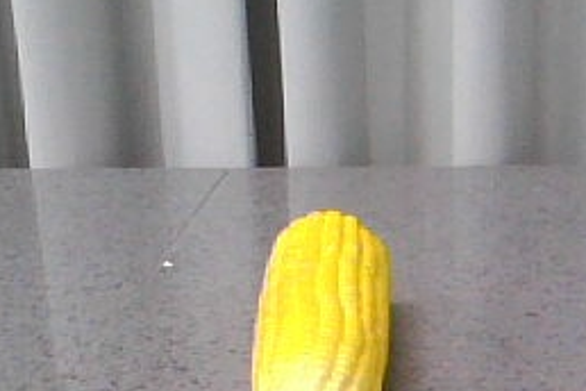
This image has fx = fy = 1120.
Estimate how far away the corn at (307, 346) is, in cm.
37.3
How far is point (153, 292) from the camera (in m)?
0.53
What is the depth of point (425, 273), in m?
0.55
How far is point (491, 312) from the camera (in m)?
0.50
